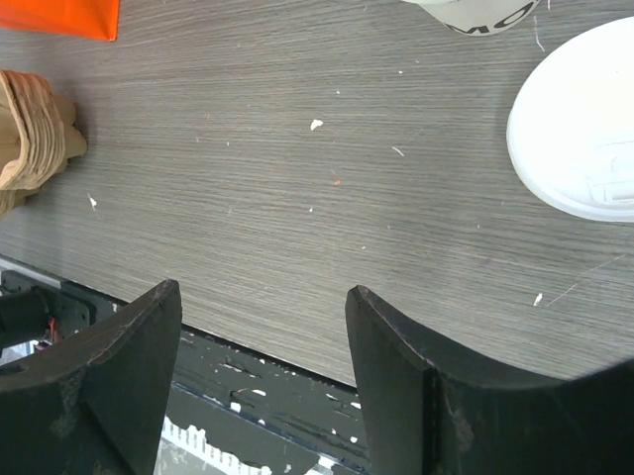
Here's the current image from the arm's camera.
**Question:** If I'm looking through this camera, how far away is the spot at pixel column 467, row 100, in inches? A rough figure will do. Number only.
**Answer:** 11

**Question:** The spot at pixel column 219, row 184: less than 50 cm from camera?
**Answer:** Yes

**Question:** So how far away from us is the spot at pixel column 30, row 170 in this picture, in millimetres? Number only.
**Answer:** 384

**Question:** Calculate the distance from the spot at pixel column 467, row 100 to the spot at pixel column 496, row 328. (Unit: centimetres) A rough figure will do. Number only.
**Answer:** 14

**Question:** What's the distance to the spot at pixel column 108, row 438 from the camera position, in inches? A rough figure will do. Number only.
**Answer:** 3

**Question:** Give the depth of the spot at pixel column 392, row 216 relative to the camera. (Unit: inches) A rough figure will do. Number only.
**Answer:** 12

